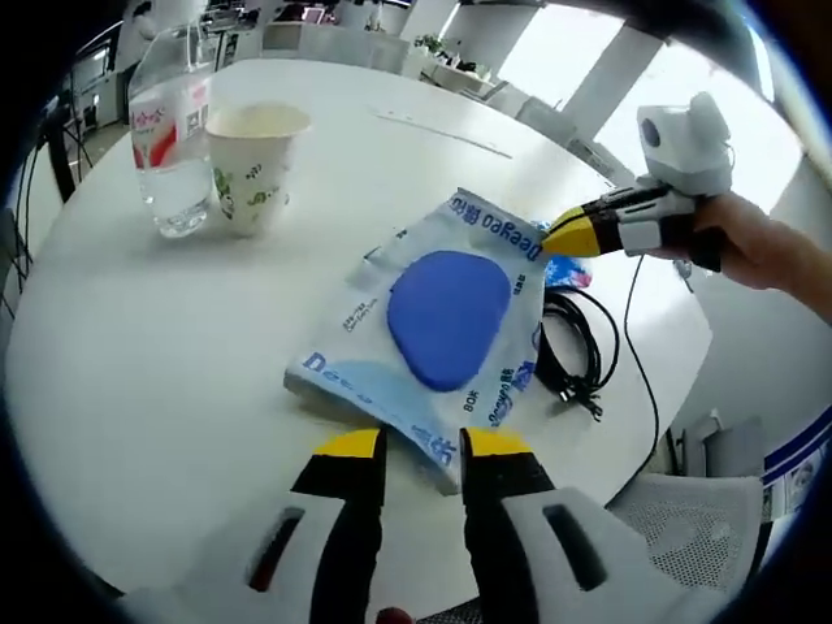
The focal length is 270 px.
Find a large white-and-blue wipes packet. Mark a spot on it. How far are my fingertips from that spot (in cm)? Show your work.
Where the fingertips would meet: pixel (418, 415), depth: about 12.4 cm
Large white-and-blue wipes packet: pixel (354, 363), depth: about 14.0 cm
Ahead = object depth - fingertip depth = 14.0 - 12.4 = 1.6 cm
Right of the fingertips: about -3.4 cm
Down from the fingertips: about -2.2 cm
Straight-line distance = sqrt(ahead^2 + right^2 + down^2) = sqrt(1.6^2 + (-3.4)^2 + (-2.2)^2) = 4.4 cm
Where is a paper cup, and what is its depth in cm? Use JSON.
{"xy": [252, 142], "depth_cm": 10.4}
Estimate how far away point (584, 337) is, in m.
0.239
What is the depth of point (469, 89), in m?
2.584
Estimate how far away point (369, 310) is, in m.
0.161
